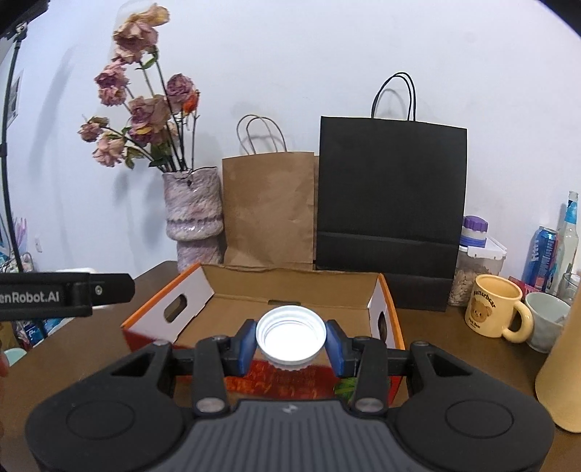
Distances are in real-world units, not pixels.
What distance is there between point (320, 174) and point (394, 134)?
5.58 inches

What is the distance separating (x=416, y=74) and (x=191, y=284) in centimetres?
58.9

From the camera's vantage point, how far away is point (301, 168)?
48.6 cm

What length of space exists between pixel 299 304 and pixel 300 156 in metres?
0.272

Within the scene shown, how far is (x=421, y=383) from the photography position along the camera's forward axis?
0.065 metres

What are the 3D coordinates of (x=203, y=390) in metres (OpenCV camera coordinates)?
(-0.023, 0.033, 0.062)

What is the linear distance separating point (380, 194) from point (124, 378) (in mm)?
422

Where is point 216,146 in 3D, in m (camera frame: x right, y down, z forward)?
(-0.173, -0.266, 0.567)

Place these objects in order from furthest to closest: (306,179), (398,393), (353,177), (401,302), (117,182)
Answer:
(117,182) > (306,179) > (401,302) > (353,177) > (398,393)

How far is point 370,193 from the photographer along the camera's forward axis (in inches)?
16.33

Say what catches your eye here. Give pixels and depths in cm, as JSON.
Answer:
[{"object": "white cap", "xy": [290, 335], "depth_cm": 12.8}, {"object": "open box", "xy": [290, 286], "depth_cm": 46.4}]

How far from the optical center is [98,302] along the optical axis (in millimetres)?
104

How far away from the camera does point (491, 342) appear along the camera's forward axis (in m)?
0.334

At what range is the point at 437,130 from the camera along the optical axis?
0.346 metres

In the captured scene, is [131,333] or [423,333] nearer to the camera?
[131,333]

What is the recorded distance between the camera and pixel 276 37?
0.437 metres

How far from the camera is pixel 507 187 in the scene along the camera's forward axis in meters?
0.421

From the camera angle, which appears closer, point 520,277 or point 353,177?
point 353,177
